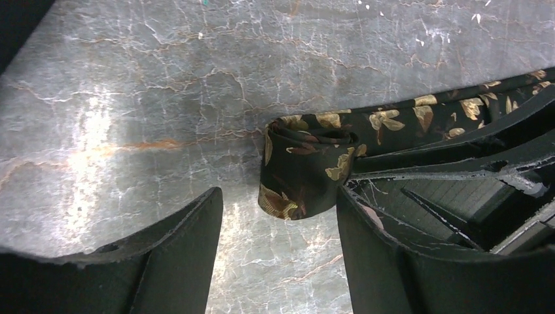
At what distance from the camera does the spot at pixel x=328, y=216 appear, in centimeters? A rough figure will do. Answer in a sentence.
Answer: The depth of the spot at pixel x=328, y=216 is 22 cm.
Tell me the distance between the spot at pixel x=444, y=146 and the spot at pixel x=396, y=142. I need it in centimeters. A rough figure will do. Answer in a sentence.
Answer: In the real scene, the spot at pixel x=444, y=146 and the spot at pixel x=396, y=142 are separated by 5 cm, point to point.
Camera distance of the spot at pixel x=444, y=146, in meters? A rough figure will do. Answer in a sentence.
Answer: Along the camera's viewing axis, the spot at pixel x=444, y=146 is 0.17 m out.
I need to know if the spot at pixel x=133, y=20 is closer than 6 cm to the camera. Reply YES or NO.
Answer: NO
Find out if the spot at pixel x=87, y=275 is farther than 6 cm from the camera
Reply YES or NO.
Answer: NO
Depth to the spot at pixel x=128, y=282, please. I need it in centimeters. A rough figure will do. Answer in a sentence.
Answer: Measured from the camera, the spot at pixel x=128, y=282 is 6 cm away.
